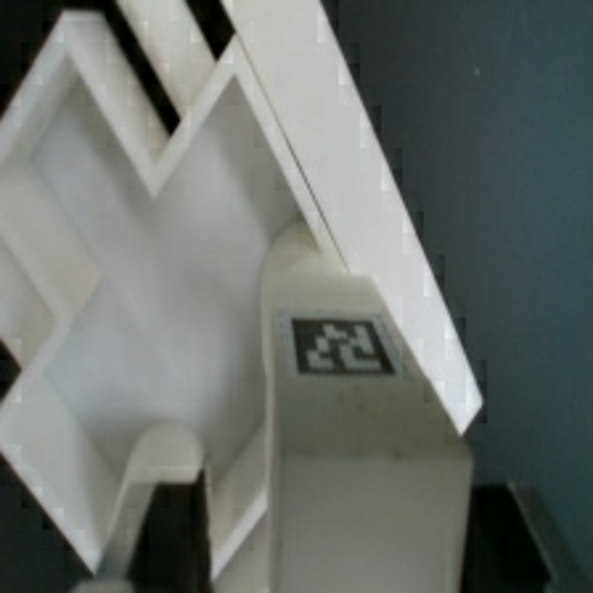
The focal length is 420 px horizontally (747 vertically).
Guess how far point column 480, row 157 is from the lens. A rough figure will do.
16 centimetres.

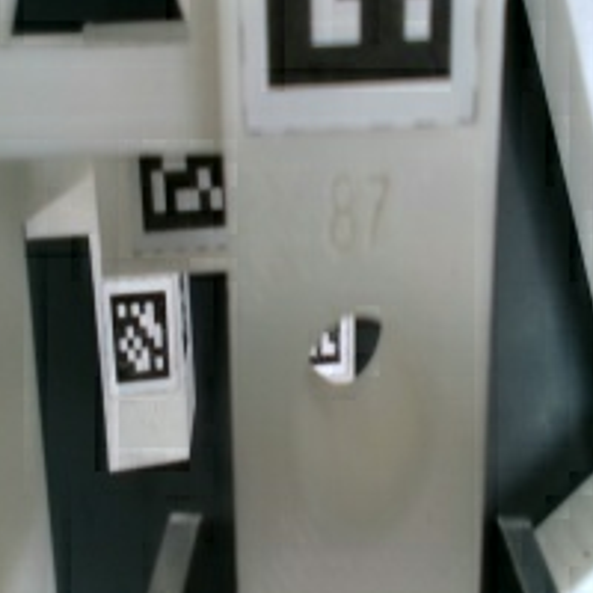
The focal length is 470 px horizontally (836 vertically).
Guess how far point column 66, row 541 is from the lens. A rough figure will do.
23 centimetres.

